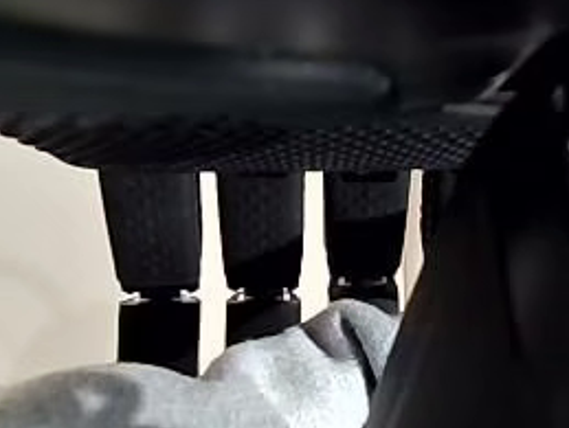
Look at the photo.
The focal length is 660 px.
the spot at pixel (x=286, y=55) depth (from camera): 6.7cm
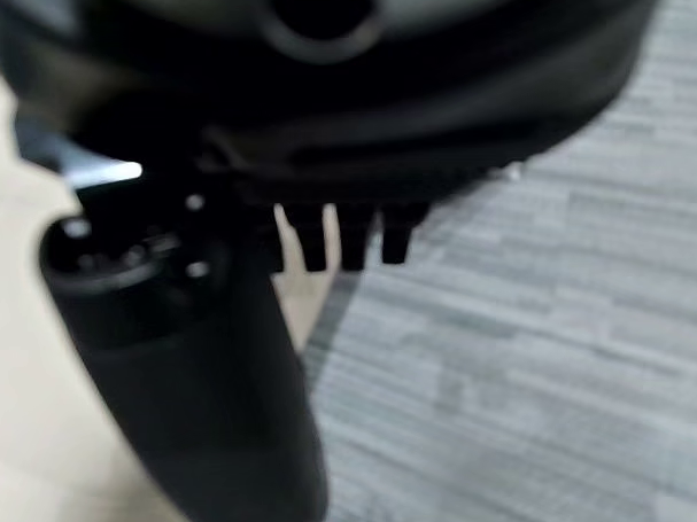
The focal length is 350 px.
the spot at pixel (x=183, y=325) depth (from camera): 6.1cm
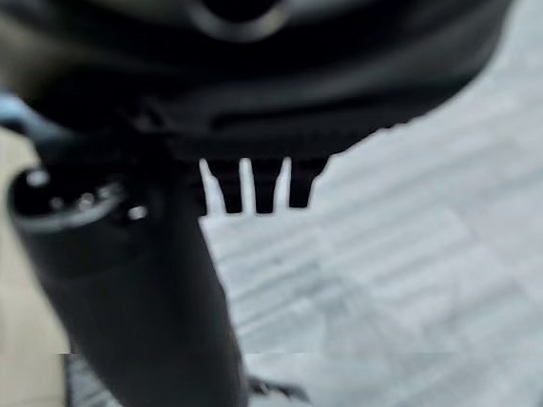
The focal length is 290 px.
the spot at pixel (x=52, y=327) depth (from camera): 54.3cm
